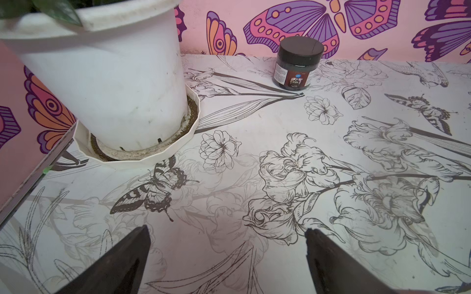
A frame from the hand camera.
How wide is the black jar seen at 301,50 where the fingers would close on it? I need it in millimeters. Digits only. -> 64
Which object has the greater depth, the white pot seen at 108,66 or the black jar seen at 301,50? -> black jar
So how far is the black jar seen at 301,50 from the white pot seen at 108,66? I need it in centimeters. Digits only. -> 25.9
